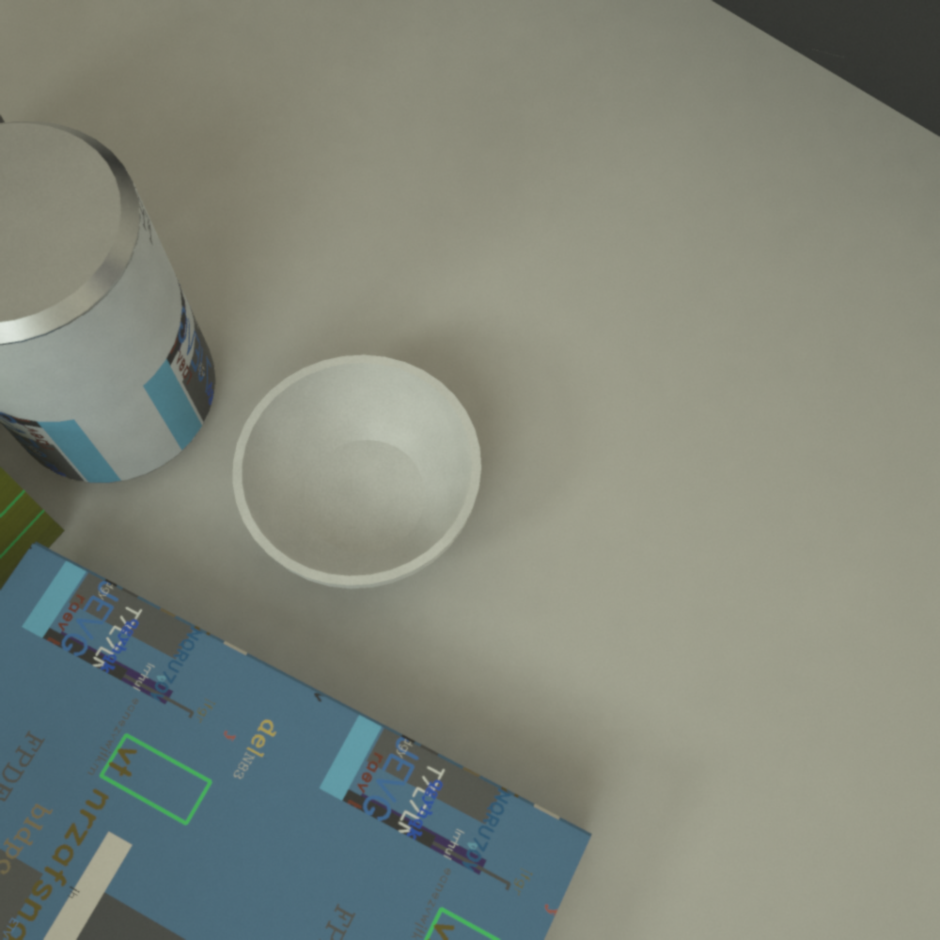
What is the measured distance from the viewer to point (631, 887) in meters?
0.359

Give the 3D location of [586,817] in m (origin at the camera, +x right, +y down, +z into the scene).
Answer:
(0.037, 0.110, 0.367)

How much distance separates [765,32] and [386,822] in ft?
1.159

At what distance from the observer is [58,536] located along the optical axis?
0.402 meters

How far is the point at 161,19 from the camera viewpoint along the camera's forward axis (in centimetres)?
49.1

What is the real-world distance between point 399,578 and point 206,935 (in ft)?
0.384

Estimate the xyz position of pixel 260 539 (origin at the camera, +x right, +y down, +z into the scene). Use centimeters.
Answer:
(-6.7, 2.2, 37.0)

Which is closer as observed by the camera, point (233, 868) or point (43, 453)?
point (233, 868)

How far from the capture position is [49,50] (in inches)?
19.08

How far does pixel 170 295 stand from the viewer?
1.180 ft

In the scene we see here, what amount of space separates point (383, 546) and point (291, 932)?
0.128 metres

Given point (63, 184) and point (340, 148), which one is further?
point (340, 148)

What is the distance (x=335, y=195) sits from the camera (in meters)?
0.456

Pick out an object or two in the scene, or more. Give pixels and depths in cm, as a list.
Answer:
- can [91, 315]: 31.9 cm

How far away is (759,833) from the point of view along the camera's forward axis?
0.364 meters

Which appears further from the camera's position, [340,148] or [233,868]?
[340,148]

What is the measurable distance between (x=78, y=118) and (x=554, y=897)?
0.351 m

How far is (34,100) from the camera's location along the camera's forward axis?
0.475 meters
